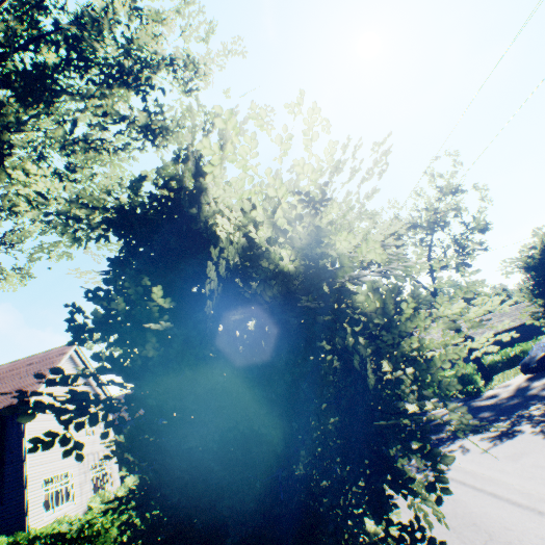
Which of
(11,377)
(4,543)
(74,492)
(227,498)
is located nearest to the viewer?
(227,498)

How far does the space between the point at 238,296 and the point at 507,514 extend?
9.11 metres

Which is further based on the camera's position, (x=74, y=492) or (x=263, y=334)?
(x=74, y=492)

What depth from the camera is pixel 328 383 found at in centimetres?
272

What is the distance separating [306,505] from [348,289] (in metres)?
1.66

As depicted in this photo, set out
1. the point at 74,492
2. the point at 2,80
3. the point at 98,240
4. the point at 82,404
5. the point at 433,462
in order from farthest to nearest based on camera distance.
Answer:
1. the point at 74,492
2. the point at 2,80
3. the point at 98,240
4. the point at 82,404
5. the point at 433,462

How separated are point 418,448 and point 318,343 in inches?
42.8

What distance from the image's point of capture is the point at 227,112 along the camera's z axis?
2.04 m

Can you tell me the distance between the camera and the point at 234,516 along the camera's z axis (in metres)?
2.32

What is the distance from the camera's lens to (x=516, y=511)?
7410 mm

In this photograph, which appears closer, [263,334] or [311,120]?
[311,120]

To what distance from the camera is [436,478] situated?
211cm

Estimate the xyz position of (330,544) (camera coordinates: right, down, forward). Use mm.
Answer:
(350, 1651, 2020)

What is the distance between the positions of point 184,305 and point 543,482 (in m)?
10.3

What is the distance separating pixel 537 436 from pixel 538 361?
12212mm

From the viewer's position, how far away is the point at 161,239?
3.60 m

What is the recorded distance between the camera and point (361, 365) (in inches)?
97.0

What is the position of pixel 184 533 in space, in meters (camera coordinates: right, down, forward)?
(-0.63, 1.86, 2.38)

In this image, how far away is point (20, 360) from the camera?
2473cm

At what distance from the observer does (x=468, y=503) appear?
8.52m

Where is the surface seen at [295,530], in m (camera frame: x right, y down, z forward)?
(0.20, 2.20, 2.84)

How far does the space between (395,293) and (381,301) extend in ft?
0.43
